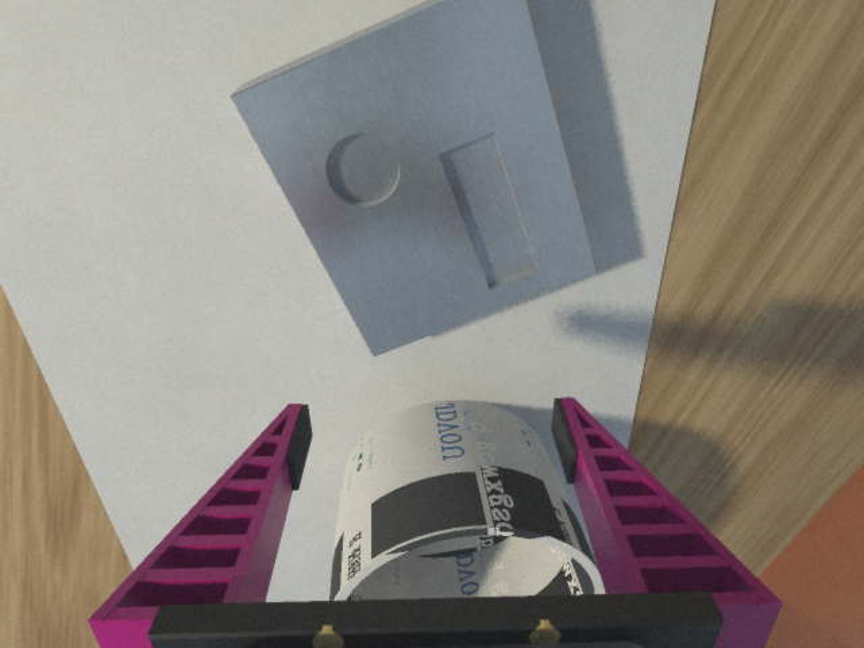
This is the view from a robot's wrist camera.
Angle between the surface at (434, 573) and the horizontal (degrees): 86 degrees
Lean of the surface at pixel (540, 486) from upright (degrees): 2 degrees
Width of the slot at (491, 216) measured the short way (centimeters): 1.8 cm
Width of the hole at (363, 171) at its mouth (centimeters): 2.3 cm
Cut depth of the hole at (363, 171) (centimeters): 0.4 cm
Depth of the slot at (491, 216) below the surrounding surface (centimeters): 0.4 cm
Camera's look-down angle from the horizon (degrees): 58 degrees
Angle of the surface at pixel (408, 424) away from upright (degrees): 5 degrees
